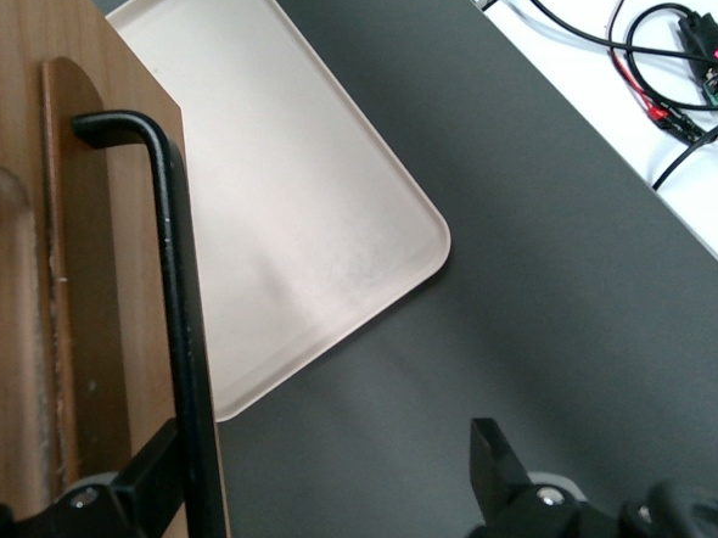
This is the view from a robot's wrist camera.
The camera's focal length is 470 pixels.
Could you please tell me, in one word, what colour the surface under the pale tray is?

Grey

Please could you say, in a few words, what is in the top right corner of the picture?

Black and red cables

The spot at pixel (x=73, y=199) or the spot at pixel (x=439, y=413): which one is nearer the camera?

the spot at pixel (x=73, y=199)

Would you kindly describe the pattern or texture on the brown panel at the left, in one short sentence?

It has a light brown wood-grain look.

